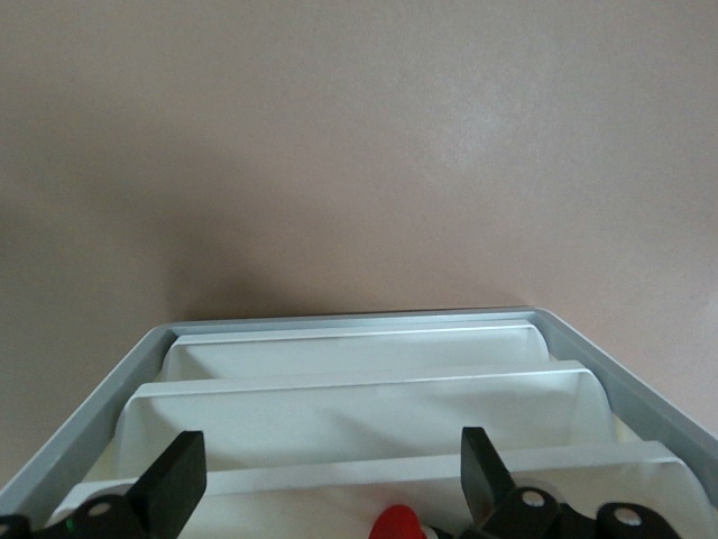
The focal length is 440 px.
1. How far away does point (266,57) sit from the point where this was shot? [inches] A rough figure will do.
10
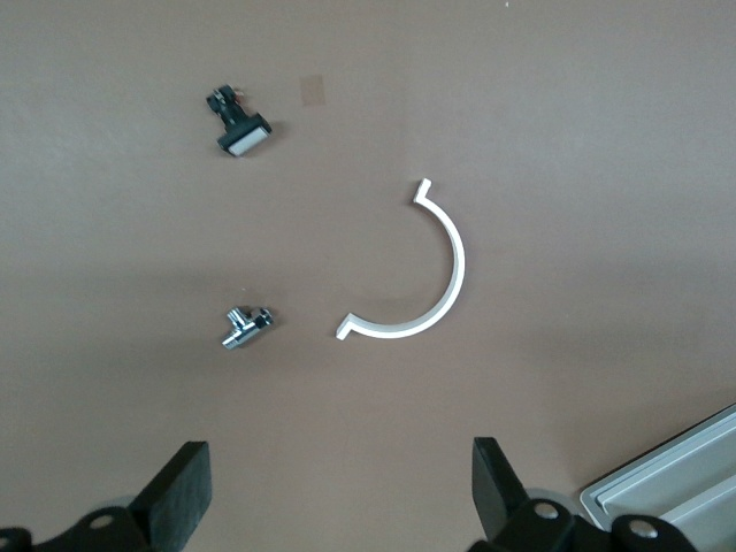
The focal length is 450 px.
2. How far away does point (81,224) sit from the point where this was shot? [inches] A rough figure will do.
18
